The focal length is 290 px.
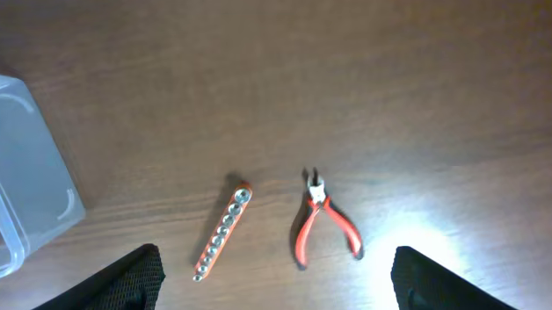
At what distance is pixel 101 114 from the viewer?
30.4 centimetres

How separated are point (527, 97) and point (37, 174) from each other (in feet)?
1.642

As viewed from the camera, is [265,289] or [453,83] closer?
[453,83]

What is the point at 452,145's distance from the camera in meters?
0.303

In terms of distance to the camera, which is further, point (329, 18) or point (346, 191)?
point (346, 191)

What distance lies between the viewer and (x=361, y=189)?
0.312 metres

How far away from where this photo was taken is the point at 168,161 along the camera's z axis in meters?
0.311

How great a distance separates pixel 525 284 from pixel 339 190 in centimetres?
24.5

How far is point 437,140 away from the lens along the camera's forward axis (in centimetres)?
30.3

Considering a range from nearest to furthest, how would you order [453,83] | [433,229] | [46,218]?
[46,218] < [453,83] < [433,229]

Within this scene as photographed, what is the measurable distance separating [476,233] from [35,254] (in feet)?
1.672

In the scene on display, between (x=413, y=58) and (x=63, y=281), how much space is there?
1.539ft

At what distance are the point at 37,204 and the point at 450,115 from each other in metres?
0.416

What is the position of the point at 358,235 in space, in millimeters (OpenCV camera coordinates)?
(91, 89, 314)

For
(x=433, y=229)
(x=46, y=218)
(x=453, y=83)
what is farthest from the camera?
(x=433, y=229)

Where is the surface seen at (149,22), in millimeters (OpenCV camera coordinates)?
(-129, -136, 288)

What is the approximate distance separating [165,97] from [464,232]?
361 mm

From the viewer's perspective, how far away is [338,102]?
0.298 metres

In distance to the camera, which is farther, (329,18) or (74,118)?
(74,118)

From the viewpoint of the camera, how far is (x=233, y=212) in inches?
11.85

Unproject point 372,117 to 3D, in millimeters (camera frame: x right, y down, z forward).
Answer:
(101, -40, 300)

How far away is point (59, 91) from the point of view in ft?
0.987

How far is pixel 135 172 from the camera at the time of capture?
1.028ft
